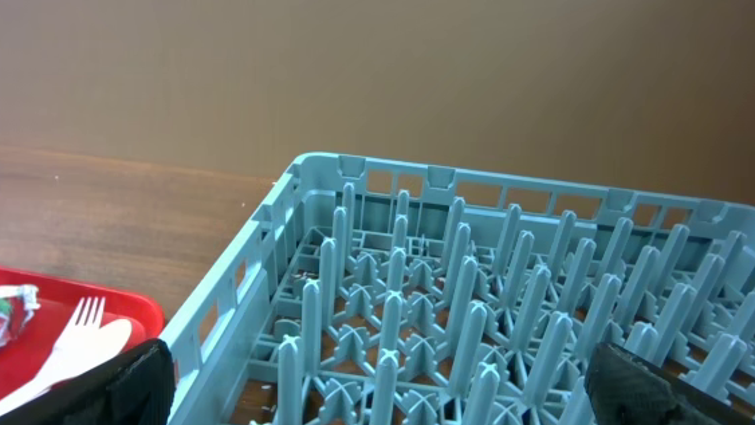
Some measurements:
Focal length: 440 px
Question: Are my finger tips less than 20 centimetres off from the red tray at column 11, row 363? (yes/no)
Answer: No.

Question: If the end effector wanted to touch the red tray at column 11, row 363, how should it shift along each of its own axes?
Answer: 26.0 centimetres to the left, 15.7 centimetres down, 15.4 centimetres forward.

